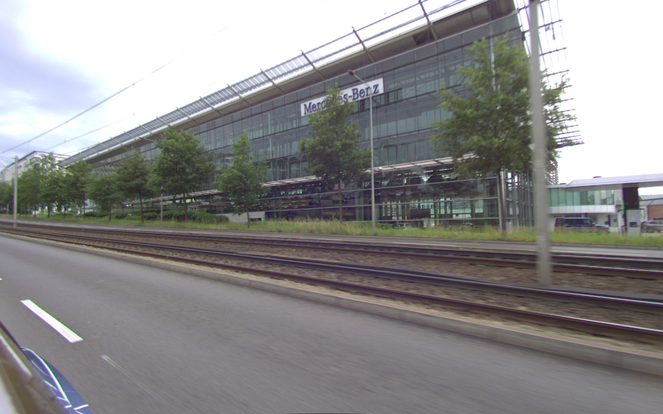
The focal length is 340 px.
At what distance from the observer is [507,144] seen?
18603mm

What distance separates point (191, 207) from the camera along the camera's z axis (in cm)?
6634

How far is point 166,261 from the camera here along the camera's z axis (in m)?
11.4

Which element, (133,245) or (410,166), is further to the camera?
(410,166)

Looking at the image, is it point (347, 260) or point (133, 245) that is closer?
point (347, 260)

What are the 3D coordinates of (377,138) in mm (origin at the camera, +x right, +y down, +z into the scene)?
(5959, -7628, 40338)

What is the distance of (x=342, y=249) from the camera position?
1279cm

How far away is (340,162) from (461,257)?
18.0 meters

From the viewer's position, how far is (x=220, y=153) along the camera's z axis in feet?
207

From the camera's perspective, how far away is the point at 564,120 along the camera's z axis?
19113 millimetres

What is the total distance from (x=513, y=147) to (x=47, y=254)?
21.6 meters

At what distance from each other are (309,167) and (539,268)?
2320 cm

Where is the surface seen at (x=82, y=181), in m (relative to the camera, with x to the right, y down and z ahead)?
(-46.47, -4.49, 65.75)

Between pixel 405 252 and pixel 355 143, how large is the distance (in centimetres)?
1731

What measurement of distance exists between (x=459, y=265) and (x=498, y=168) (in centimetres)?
1331

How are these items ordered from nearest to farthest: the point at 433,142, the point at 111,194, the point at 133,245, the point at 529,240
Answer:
the point at 133,245 → the point at 529,240 → the point at 433,142 → the point at 111,194

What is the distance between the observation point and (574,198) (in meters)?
45.5

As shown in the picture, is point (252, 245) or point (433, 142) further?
point (433, 142)

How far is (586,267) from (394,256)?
449 centimetres

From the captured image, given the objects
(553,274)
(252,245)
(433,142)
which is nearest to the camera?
(553,274)

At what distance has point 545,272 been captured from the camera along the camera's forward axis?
728 centimetres

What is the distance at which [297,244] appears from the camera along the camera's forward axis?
1456 cm

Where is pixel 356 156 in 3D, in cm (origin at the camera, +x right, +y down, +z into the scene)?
(227, -357, 2579)
